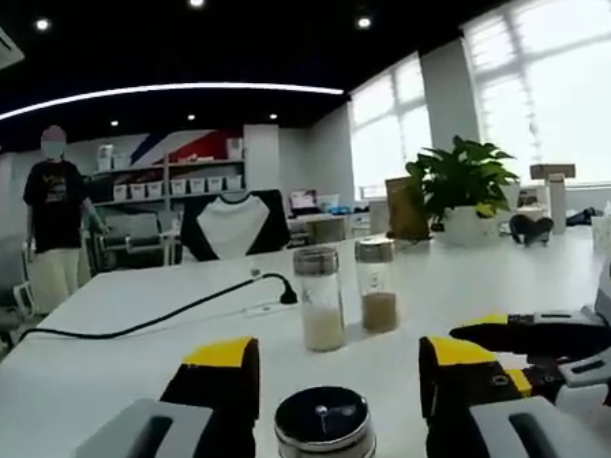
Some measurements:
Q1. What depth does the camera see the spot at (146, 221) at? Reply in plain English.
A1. The distance between the lens and the spot at (146, 221) is 407.0cm.

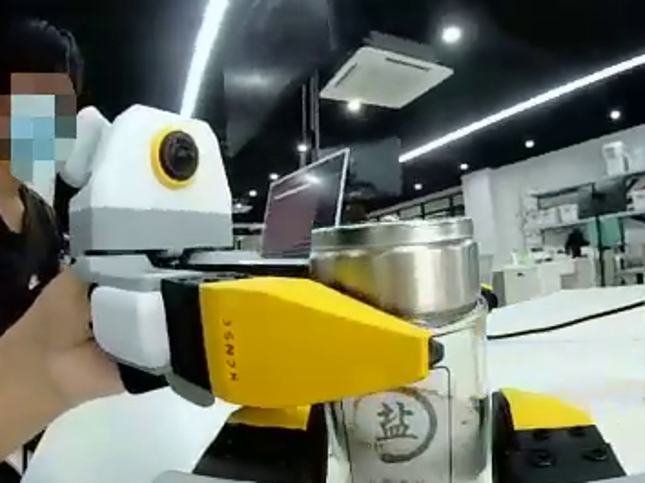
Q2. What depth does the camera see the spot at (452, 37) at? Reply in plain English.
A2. The distance between the lens and the spot at (452, 37) is 281.1cm.

